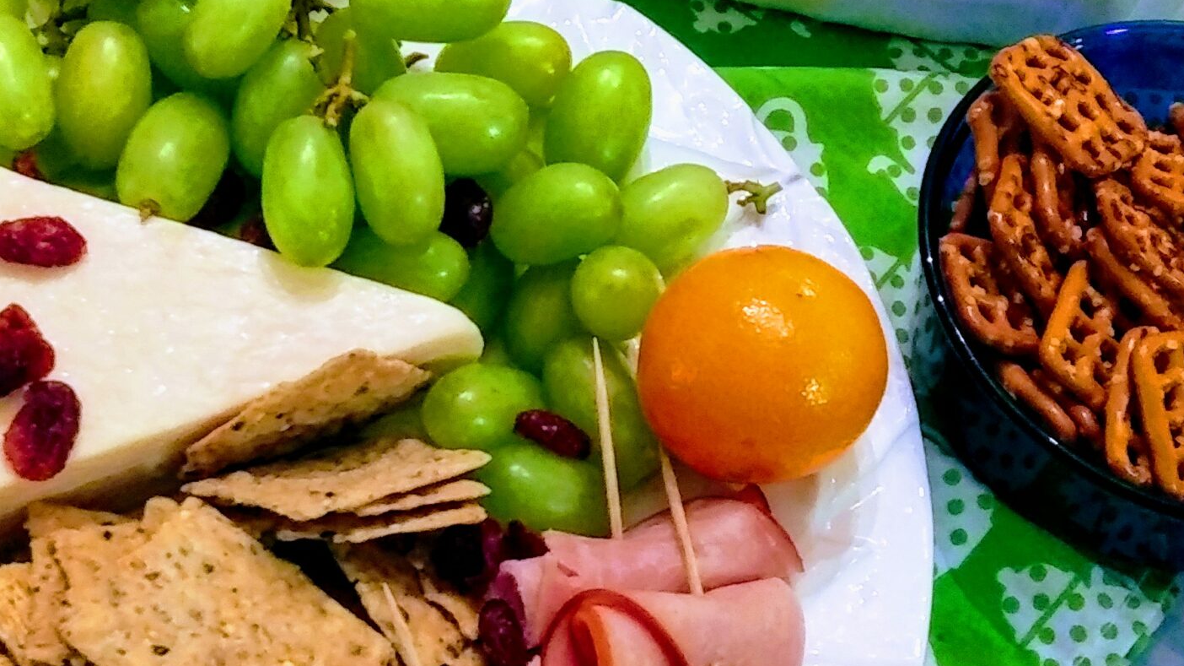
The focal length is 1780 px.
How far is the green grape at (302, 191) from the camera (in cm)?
36.2
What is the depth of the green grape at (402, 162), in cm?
36.0
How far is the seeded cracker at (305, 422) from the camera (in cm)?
36.3
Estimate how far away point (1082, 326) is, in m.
0.389
